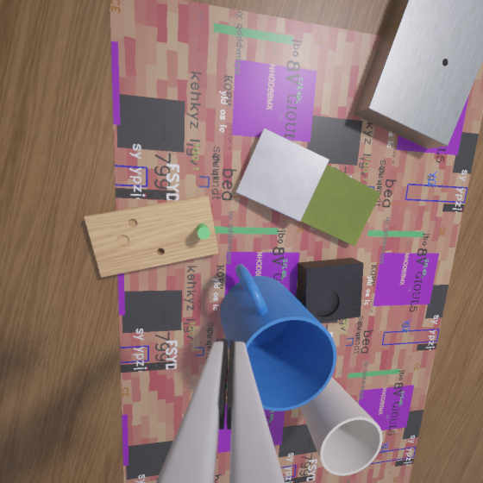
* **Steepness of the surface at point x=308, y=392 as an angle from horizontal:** 89 degrees
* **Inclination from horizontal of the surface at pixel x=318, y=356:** 90 degrees
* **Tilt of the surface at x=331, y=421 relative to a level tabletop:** 85 degrees
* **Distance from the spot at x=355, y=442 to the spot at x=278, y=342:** 5 in
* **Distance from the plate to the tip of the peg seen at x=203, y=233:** 1 in
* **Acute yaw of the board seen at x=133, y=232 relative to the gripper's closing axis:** 9 degrees
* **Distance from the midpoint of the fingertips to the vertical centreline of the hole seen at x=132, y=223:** 3 in
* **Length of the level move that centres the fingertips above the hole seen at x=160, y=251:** 2 in
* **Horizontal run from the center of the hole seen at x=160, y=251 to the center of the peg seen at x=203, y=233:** 2 in
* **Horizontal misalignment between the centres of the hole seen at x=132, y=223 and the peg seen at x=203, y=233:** 3 in
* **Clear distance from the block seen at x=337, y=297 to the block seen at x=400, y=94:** 6 in
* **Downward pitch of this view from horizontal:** 74 degrees
